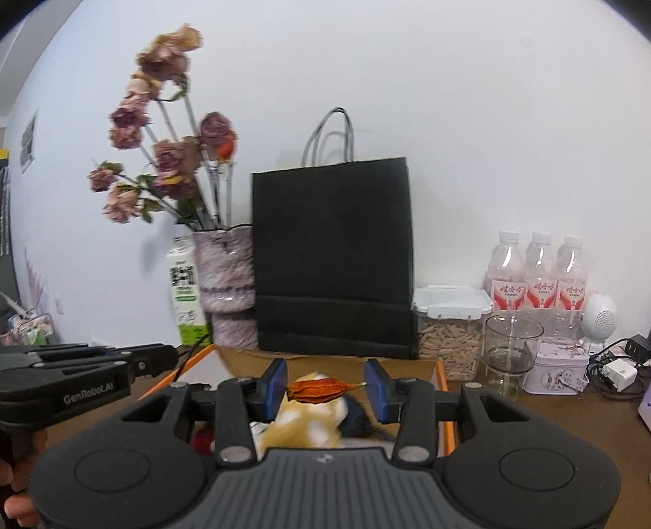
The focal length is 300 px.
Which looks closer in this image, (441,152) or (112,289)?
(441,152)

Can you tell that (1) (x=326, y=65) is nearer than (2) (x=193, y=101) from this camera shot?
Yes

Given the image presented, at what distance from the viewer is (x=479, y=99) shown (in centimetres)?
39.1

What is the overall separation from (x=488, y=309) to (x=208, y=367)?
41.3cm

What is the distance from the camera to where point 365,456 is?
0.055 m

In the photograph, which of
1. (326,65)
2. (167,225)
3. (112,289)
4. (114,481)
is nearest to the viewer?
(114,481)

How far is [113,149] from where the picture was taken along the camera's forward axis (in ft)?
2.288

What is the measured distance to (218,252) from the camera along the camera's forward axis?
1.627 feet

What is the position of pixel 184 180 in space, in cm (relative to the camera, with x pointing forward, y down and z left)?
(40.5, -17.4, 21.8)

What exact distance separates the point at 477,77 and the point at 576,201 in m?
0.277

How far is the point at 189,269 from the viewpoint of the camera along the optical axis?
570 millimetres

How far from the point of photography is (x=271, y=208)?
1.514 feet

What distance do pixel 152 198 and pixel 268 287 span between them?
29.6cm

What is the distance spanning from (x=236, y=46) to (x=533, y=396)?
34.95 inches

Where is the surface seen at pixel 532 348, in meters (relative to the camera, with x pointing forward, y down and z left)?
(0.369, 0.082, -0.305)

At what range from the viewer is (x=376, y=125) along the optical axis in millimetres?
468

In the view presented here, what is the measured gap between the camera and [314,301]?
473 mm
